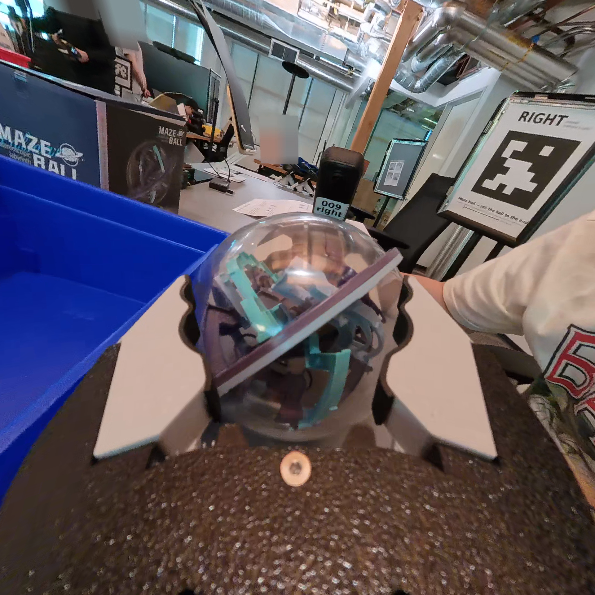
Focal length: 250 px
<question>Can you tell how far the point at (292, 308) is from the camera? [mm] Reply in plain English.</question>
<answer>In this image, the depth of the point at (292, 308) is roughly 115 millimeters.</answer>
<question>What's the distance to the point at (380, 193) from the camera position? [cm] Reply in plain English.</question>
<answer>The camera sees the point at (380, 193) at a depth of 164.5 centimeters.</answer>
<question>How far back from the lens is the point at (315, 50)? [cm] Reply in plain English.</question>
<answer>The distance between the lens and the point at (315, 50) is 491.4 centimeters.</answer>
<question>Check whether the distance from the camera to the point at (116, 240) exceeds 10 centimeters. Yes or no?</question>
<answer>Yes.</answer>
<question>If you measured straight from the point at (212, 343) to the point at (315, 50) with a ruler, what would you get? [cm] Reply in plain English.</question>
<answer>In the real scene, the point at (212, 343) and the point at (315, 50) are separated by 685.8 centimeters, point to point.</answer>
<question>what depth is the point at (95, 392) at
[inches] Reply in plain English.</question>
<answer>The point at (95, 392) has a depth from the camera of 2.7 inches.</answer>
